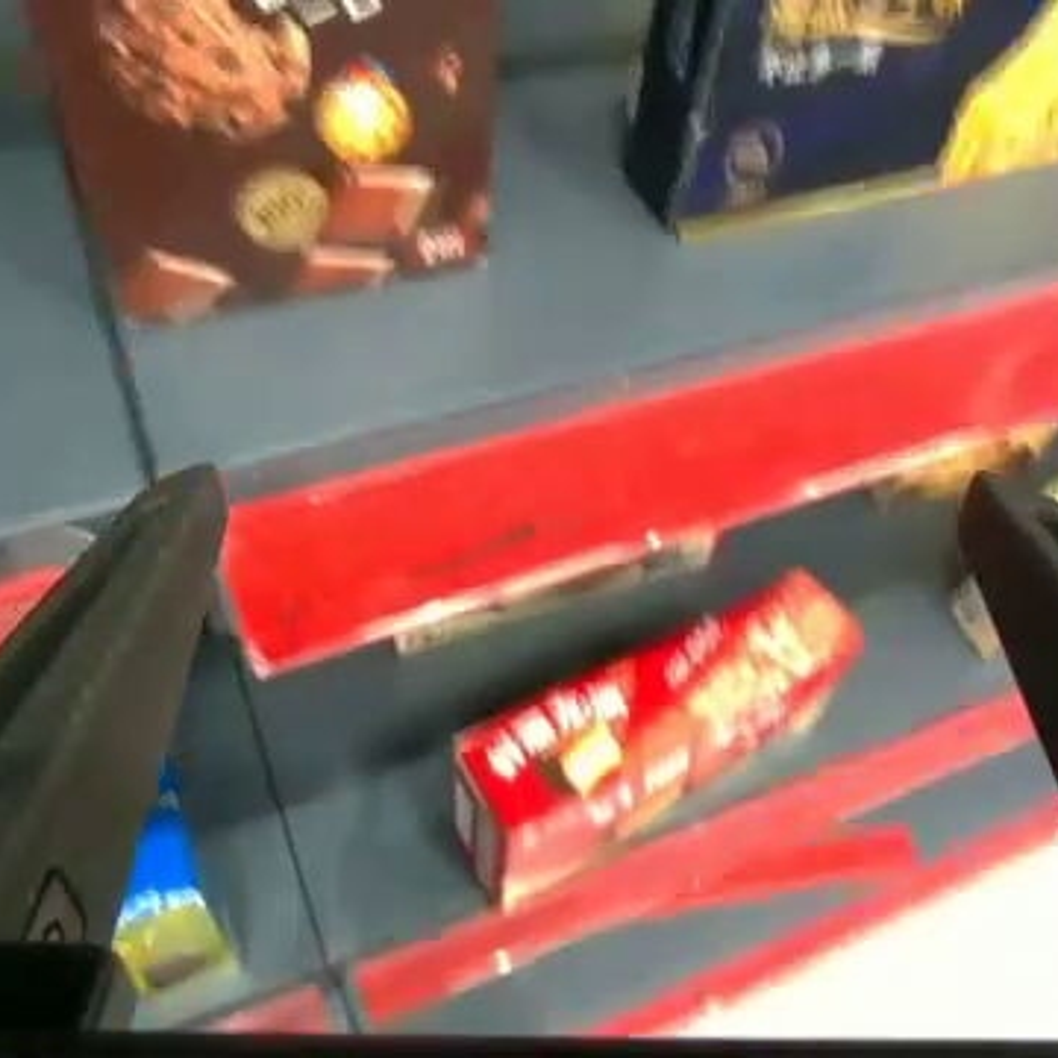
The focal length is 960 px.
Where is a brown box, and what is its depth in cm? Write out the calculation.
Position in the image: (277, 121)
Edges: (72, 160), (489, 160)
Size in pixels = 489 − 72 = 417 px
Actual size ≈ 8.0 cm
Distance = focal length × actual size / size in pixels = 960 × 8.0 / 417 = 18.4 cm
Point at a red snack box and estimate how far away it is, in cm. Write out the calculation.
Position in the image: (589, 759)
Edges: (462, 831), (855, 627)
Size in pixels = √((855 − 462)² + (831 − 627)²) = 443 px
Actual size ≈ 23.6 cm
Distance = focal length × actual size / size in pixels = 960 × 23.6 / 443 = 51.1 cm
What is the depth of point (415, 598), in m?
0.197
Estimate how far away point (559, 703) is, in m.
0.479
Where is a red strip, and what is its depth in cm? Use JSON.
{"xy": [401, 542], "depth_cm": 19.8}
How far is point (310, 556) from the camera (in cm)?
19.3
